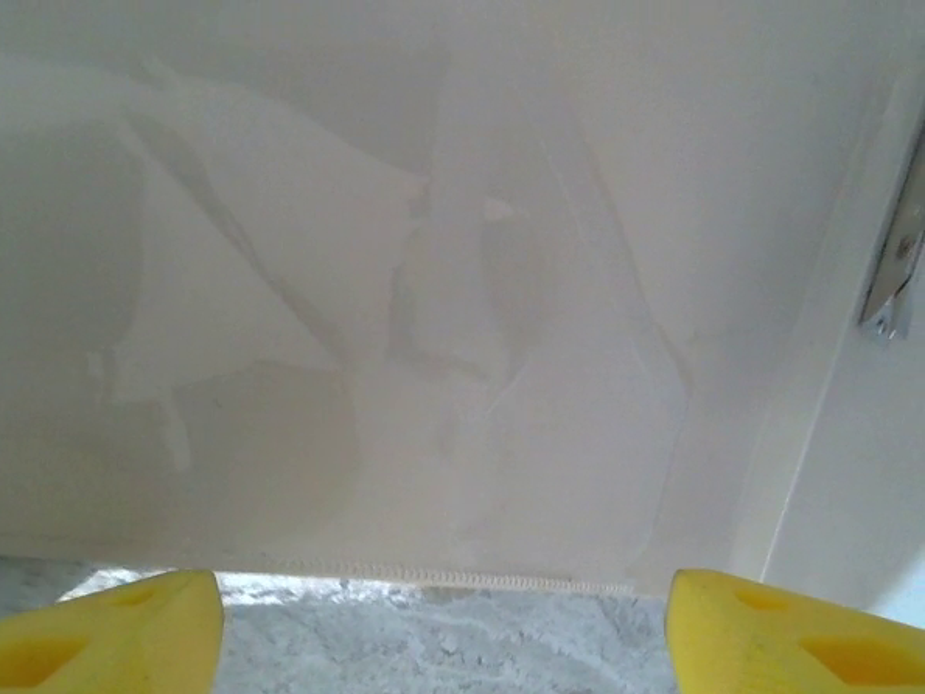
[request] The small bright metal clip at column 894, row 251: how far in front of the fingers, along the direction the hand points, in millimeters?
[reply] 152 millimetres.
[request] Please state the horizontal and vertical adjustment that aligns the gripper's axis with the small bright metal clip at column 894, row 251. (in millimeters)
[reply] 165 millimetres to the right, 17 millimetres up.
